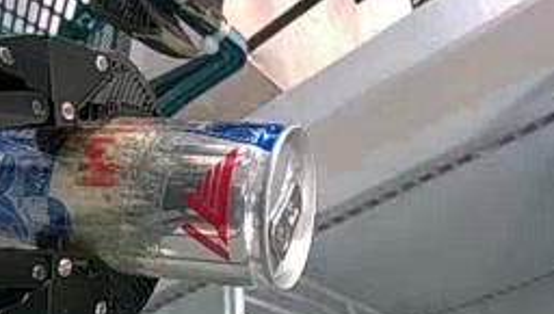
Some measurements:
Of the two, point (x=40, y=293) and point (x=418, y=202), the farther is point (x=418, y=202).
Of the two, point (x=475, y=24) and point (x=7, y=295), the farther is point (x=475, y=24).
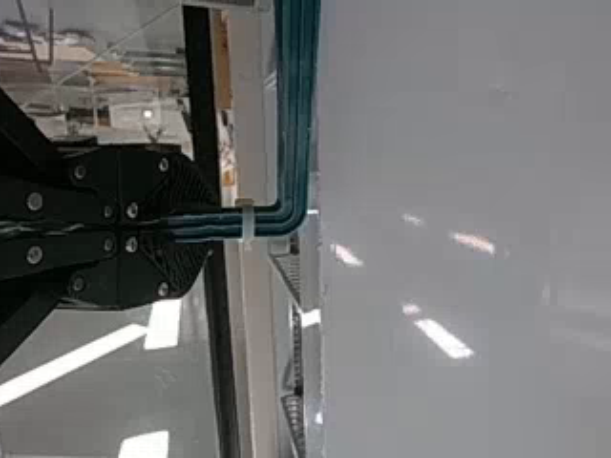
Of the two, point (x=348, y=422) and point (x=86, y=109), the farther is point (x=86, y=109).
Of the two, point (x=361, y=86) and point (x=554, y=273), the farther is point (x=554, y=273).
